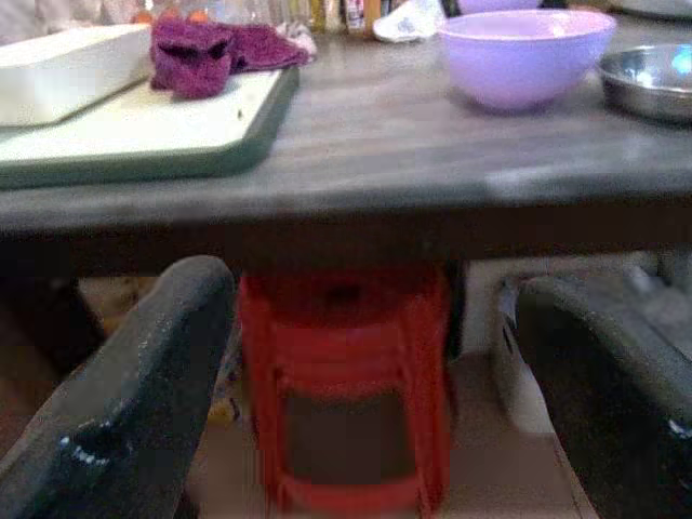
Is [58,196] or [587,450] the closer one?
[587,450]

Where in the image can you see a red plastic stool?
[346, 400]

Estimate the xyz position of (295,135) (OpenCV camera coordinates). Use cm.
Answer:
(-4.5, -10.1, 36.4)

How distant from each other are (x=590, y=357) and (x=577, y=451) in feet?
0.06

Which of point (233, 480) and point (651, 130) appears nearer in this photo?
point (651, 130)

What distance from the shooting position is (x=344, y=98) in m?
0.44

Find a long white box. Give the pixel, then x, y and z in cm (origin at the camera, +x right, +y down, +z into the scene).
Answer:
[65, 71], at (-24.8, -16.2, 38.1)

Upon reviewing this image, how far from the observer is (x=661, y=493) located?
60 millimetres

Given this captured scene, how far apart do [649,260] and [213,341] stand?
987 mm

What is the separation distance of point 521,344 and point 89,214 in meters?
0.29

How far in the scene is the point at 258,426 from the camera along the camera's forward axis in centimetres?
71.7

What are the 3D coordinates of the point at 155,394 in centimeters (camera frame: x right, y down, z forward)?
(-2.8, 1.9, 6.2)

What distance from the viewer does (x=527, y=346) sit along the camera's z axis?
0.318ft

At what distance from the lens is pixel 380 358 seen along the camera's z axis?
0.58 meters

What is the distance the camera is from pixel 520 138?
326 mm

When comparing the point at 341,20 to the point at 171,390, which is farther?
the point at 341,20

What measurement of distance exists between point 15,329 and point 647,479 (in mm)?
509

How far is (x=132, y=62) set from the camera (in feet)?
1.52

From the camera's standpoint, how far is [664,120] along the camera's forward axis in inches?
12.65
